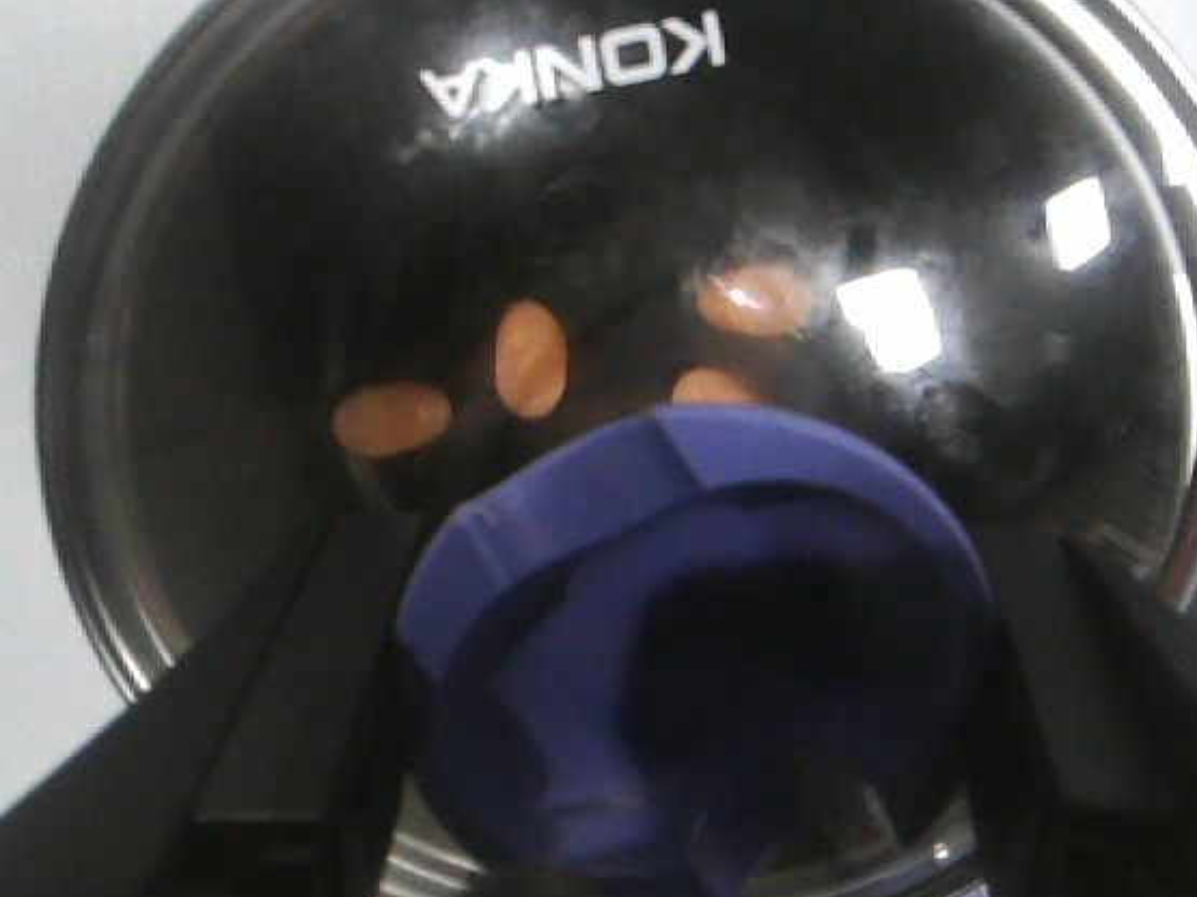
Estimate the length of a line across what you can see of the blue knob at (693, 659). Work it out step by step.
Physical size ≈ 5.3 cm
Opposite edges: (414, 770), (973, 549)
Size in pixels = √((973 - 414)² + (770 - 549)²) = 601 px
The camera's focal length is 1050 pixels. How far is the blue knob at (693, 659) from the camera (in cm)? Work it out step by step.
Depth = focal length · physical size / size in pixels = 1050 · 5.3 / 601 = 9.3 cm
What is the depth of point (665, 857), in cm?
9.6
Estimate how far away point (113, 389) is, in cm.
16.5
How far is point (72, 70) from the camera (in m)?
0.242
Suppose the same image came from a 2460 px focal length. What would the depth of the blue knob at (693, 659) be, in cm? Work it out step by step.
Depth = focal length · physical size / size in pixels = 2460 · 5.3 / 601 = 21.7 cm
